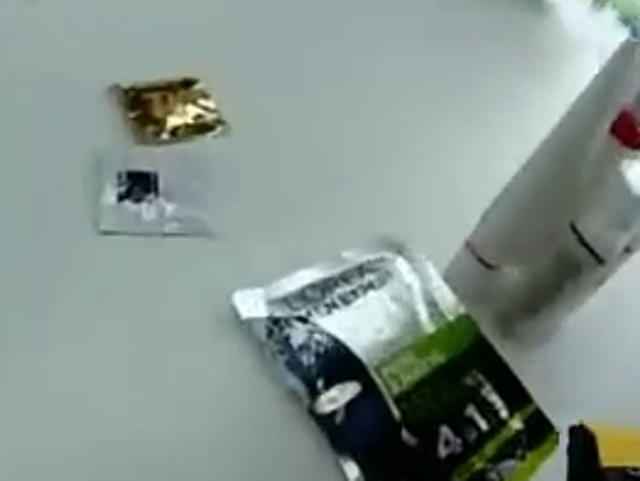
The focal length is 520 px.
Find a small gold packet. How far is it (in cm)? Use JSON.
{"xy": [165, 111], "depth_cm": 32.9}
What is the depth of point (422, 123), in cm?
39.4
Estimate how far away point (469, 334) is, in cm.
25.7
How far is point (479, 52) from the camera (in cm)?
53.2
